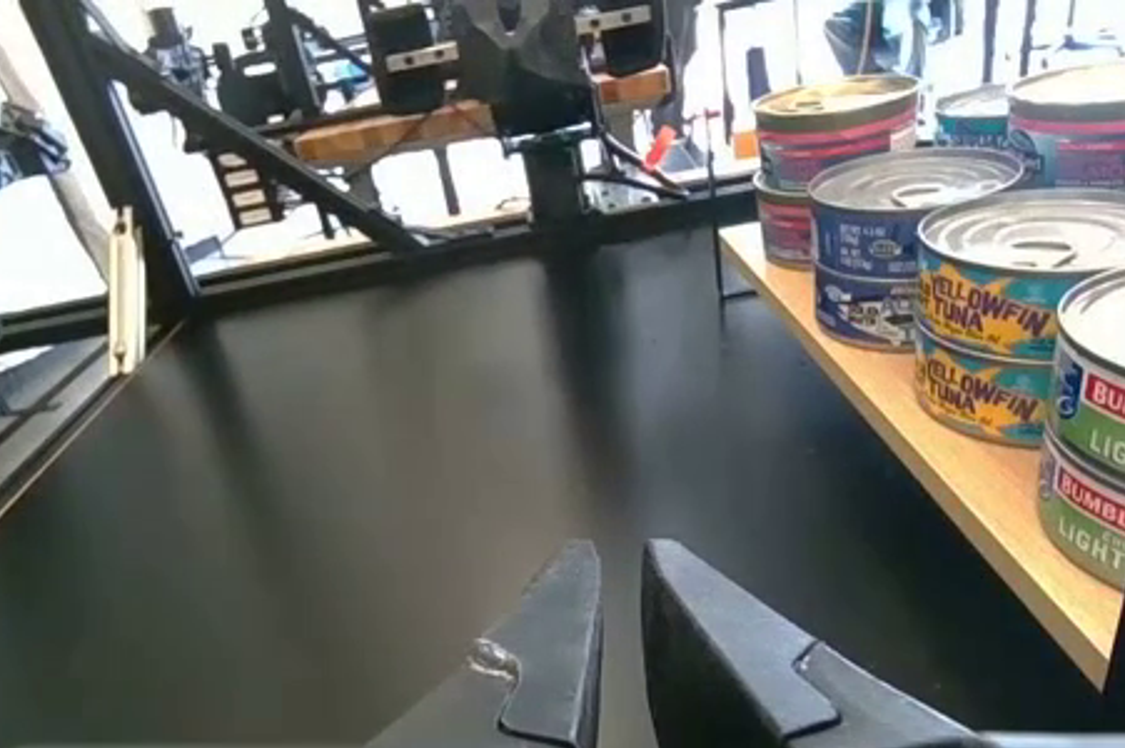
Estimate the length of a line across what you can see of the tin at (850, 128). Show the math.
True size ≈ 7.5 cm
Edge pixels: (759, 146), (914, 117)
Size in the image = √((914 − 759)² + (146 − 117)²) = 158 px
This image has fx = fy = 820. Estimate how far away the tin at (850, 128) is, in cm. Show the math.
Depth = focal length × true size ÷ size in the image = 820 × 7.5 ÷ 158 = 38.9 cm
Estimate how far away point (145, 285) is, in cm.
72.3
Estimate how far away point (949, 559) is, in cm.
30.6
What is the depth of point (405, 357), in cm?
56.5
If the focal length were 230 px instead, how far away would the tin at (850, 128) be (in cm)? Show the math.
Depth = focal length × true size ÷ size in the image = 230 × 7.5 ÷ 158 = 10.9 cm
